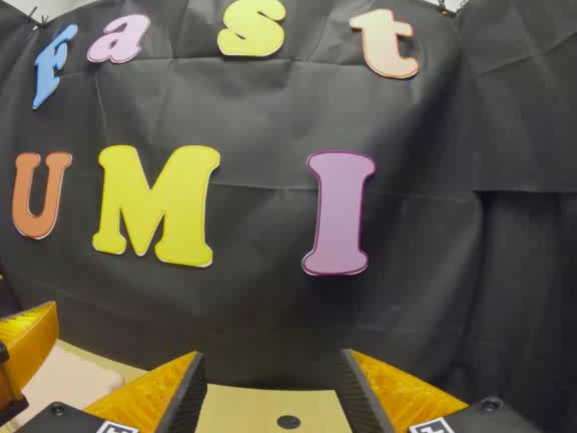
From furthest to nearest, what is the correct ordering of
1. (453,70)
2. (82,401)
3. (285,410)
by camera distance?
(453,70) → (285,410) → (82,401)

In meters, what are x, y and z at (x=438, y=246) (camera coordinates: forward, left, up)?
(0.810, -0.400, -0.082)

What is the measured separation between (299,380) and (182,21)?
47.36 inches

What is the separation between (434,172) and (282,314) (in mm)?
573

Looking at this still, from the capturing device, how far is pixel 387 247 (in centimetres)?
79.0

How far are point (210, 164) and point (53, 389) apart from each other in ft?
2.442

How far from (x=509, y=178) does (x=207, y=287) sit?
847 millimetres

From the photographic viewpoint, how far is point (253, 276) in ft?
2.388

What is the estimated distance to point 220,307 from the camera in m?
0.733

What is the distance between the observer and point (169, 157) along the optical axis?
2.489 feet

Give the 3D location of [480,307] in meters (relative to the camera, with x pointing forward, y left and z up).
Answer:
(0.817, -0.573, -0.288)

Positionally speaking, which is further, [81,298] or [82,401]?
[81,298]

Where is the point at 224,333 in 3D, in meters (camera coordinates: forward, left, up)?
(0.742, 0.152, -0.320)

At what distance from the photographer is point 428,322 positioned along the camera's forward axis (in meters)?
0.788

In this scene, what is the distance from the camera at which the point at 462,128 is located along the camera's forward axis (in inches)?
33.25

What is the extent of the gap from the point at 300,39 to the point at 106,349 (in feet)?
3.740

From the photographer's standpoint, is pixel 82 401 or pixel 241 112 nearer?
pixel 82 401

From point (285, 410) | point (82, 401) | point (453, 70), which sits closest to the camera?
point (82, 401)

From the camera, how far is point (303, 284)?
2.448 ft

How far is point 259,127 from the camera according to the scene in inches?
30.14

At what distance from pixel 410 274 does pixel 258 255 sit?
39.2 centimetres

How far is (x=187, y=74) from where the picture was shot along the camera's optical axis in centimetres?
78.7
